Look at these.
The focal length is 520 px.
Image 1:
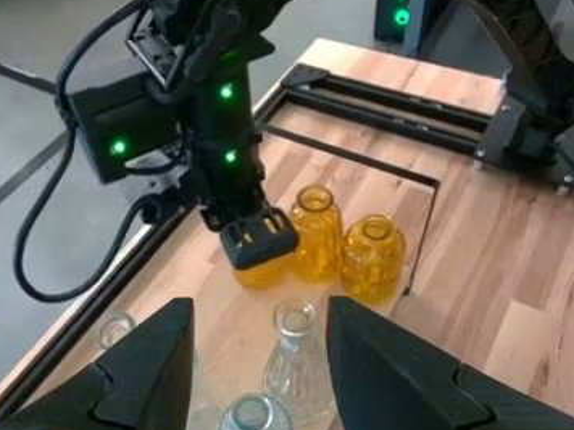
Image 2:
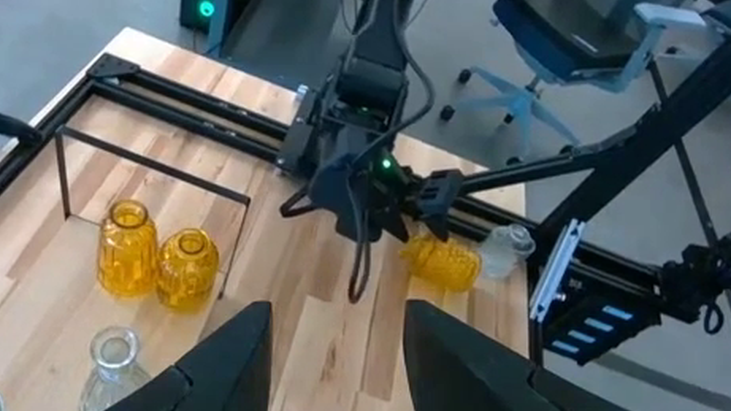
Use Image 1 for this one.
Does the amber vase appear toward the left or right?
right

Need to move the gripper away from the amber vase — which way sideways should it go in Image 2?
right

